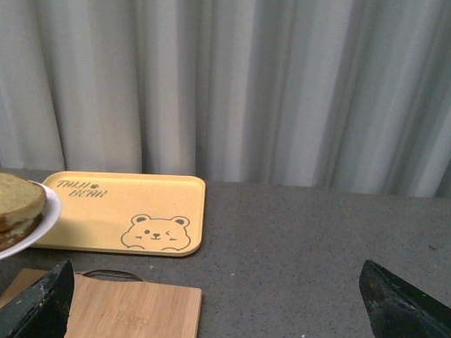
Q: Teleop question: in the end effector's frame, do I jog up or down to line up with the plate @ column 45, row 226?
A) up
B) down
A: B) down
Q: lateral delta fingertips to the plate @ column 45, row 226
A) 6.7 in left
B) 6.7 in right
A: A) 6.7 in left
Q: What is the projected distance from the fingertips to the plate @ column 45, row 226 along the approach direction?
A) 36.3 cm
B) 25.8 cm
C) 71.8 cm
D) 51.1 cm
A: B) 25.8 cm
